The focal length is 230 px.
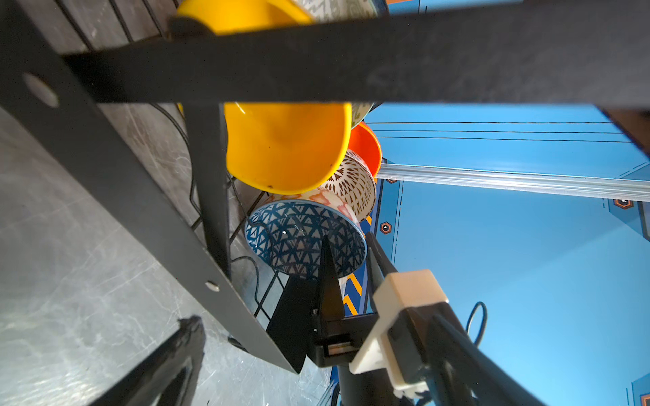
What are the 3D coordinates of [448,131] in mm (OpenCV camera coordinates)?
(384, -185, 666)

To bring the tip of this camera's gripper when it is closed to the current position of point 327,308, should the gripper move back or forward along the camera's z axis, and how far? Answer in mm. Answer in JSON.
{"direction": "forward", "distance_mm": 93}

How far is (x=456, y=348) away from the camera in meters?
0.076

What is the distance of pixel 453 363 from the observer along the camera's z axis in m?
0.078

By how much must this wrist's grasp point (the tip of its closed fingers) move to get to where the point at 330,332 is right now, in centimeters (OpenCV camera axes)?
(1.1, 4.6, 8.3)

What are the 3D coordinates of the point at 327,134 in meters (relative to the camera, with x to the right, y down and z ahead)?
(0.006, -0.036, 0.137)

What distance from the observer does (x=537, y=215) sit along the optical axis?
2.453ft

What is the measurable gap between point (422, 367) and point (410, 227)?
2.650ft

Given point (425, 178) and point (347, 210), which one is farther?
point (425, 178)

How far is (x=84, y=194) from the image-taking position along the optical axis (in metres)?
0.115

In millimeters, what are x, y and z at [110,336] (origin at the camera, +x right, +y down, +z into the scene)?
(-120, 75, 133)

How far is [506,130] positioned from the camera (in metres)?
0.611

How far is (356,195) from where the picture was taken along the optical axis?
267mm

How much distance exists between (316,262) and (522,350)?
31.21 inches

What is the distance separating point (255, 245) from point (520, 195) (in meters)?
0.937

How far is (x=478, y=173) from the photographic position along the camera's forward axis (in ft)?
2.656

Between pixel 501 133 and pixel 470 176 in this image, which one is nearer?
pixel 501 133

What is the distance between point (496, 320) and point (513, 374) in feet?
0.425

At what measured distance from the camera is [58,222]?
0.107 m

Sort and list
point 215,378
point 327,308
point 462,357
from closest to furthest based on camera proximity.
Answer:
point 462,357 < point 327,308 < point 215,378

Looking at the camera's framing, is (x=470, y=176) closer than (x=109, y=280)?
No

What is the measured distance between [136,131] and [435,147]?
0.797 m

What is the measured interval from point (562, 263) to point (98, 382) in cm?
104.1

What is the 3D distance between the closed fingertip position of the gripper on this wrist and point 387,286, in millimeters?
53

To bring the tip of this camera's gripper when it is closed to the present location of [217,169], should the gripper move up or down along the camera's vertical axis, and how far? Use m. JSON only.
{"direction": "up", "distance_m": 0.060}

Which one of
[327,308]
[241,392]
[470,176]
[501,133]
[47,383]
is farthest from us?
[470,176]

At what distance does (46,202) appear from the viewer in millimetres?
103
